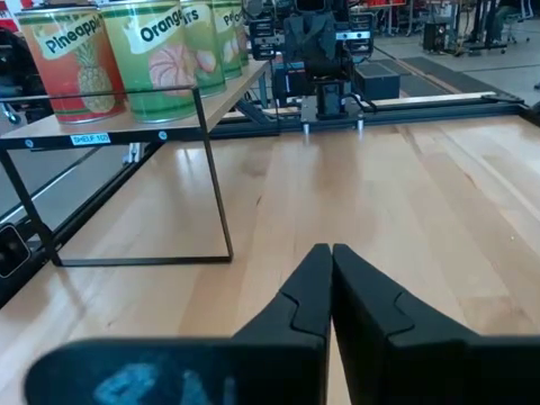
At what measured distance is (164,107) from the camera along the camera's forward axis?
0.330m

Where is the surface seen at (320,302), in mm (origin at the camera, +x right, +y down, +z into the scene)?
(9, 19, 68)

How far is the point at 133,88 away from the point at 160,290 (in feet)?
0.617

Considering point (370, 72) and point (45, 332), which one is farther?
point (370, 72)

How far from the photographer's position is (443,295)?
0.302m

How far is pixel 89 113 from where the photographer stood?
0.372 meters

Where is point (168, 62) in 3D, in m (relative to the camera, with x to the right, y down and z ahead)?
(-0.087, -0.121, 0.323)

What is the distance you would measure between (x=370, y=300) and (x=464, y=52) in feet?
21.990

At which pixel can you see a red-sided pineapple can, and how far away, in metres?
[65, 62], 0.348 metres

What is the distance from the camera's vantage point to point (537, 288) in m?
0.293

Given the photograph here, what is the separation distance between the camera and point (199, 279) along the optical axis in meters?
0.365

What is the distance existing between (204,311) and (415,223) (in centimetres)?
24.6

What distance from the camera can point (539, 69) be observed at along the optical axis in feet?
13.944

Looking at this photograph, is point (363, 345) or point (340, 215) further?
point (340, 215)

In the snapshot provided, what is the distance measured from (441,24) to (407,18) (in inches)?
29.36

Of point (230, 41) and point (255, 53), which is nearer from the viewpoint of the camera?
point (230, 41)

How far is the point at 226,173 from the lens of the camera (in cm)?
59.2

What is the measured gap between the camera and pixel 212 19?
40.2 cm
